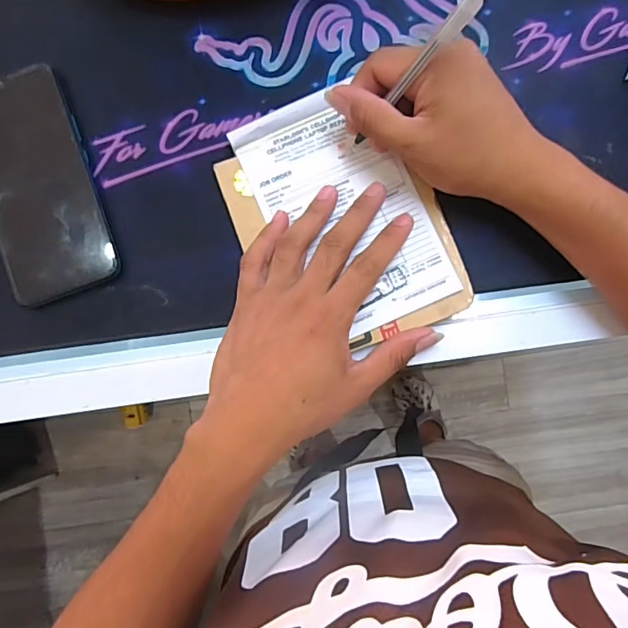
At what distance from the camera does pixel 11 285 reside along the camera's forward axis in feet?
1.16

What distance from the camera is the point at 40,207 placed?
1.176 ft

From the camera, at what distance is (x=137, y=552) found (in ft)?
0.98

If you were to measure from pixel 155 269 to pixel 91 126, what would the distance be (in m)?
0.11

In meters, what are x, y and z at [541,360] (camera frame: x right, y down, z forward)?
(0.657, 0.135, 1.319)

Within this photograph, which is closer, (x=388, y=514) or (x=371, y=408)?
(x=388, y=514)

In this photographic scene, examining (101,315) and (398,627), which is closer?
(398,627)

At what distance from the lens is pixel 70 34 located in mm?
370

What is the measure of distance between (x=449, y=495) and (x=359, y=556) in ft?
0.32

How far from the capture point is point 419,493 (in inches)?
13.60

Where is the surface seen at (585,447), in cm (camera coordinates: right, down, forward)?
(78.7, 38.6, 130.7)

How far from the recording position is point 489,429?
4.389 ft

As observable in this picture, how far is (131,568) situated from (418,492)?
0.19m

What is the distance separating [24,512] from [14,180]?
1382mm

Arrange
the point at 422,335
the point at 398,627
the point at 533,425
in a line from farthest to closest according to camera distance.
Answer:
the point at 533,425 > the point at 422,335 > the point at 398,627

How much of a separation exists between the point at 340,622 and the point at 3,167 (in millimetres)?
365

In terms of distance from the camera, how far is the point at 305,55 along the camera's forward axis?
359mm

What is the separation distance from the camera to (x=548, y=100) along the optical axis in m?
0.34

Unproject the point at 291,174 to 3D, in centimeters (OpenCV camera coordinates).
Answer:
(-1.3, -9.7, 34.3)

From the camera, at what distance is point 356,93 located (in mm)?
296

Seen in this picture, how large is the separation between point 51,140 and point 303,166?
178mm

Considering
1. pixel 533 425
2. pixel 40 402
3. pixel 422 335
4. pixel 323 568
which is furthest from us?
pixel 533 425

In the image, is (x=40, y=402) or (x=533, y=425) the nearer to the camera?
(x=40, y=402)
